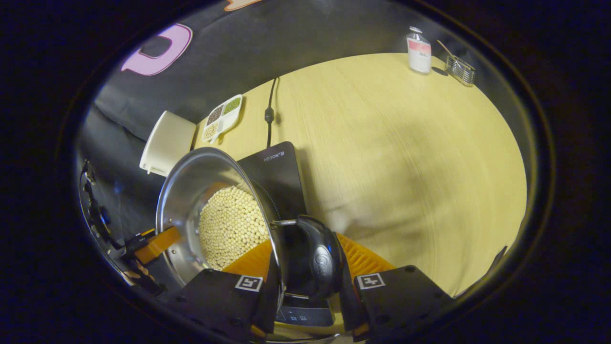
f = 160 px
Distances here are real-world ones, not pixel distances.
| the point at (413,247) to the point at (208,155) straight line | 32.7 cm |
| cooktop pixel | (277,172) |
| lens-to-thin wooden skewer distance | thin wooden skewer not found |
